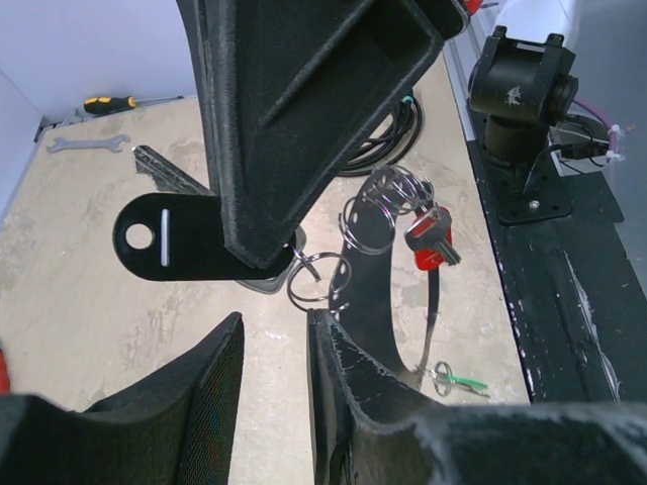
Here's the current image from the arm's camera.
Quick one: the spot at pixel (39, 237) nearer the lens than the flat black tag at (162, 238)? no
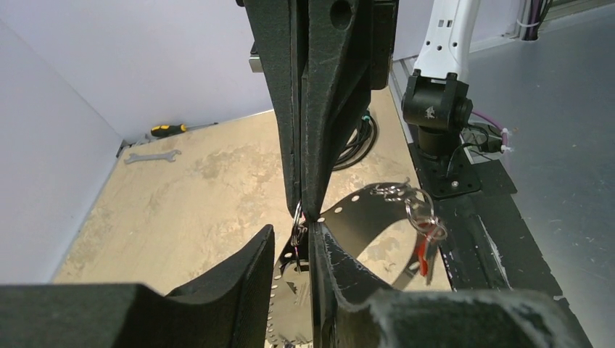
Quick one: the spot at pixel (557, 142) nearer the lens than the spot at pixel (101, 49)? yes
